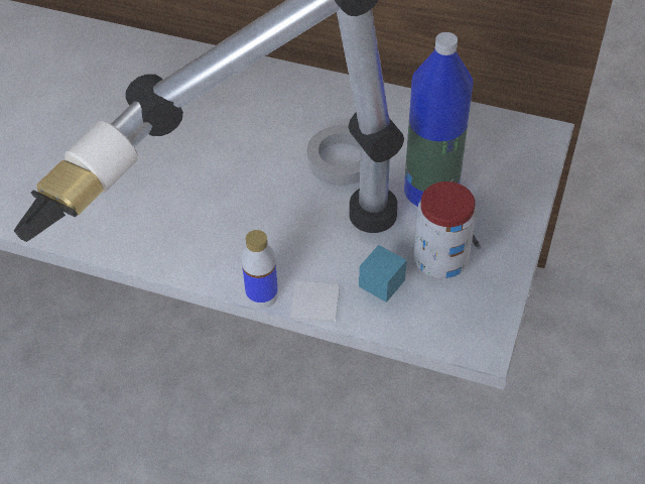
How far apart, point to point, are the jar at pixel column 444, row 229 and the bottle at pixel column 259, row 270? Answer in m. No need to be exact. Answer in JSON.

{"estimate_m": 0.3}

How far does the jar at pixel column 444, row 229 lie from the point of view of this shot? Answer in m. No need to be exact. Answer in JSON.

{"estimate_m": 1.5}

Is pixel column 209, row 33 nearer than 5m to the camera or not? Answer in JSON.

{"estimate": true}

What's the depth to the bottle at pixel column 259, row 270? Answer in m. No need to be exact. Answer in JSON.

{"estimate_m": 1.5}

Pixel column 314, row 287 — depth? Answer in m. No need to be exact. Answer in JSON.

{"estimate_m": 1.5}

Pixel column 24, row 254 or pixel column 46, row 309, which one's closer? Answer in JSON.

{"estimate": "pixel column 24, row 254"}

Estimate the real-world distance between pixel column 314, row 287 and pixel column 361, row 356. Answer in m. No need to be exact. Answer in JSON.

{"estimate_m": 0.7}

Which would the camera see as farther away: pixel column 361, row 356 or pixel column 403, row 262? Answer in JSON.

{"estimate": "pixel column 361, row 356"}

